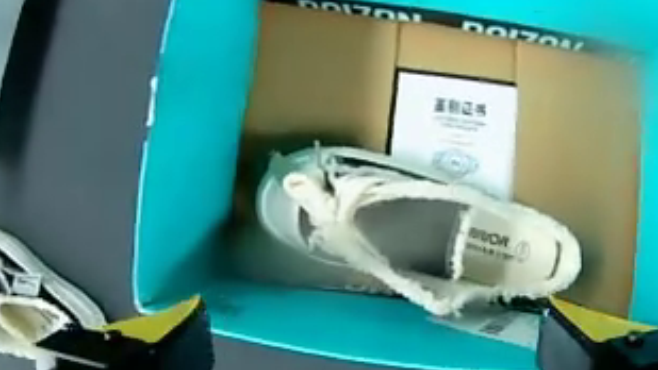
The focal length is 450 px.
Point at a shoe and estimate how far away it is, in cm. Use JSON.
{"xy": [484, 241], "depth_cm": 35.5}
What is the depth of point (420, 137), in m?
0.400
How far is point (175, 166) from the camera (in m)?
0.284
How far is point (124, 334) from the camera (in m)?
0.077
